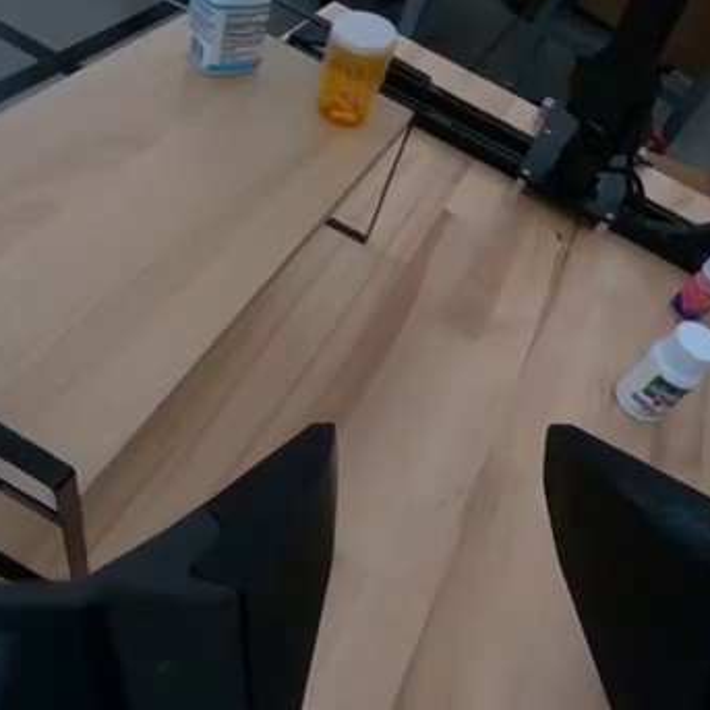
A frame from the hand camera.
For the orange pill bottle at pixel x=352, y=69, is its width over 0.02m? Yes
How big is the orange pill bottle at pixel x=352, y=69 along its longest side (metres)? 0.077
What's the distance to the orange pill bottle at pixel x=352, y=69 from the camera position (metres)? 0.453
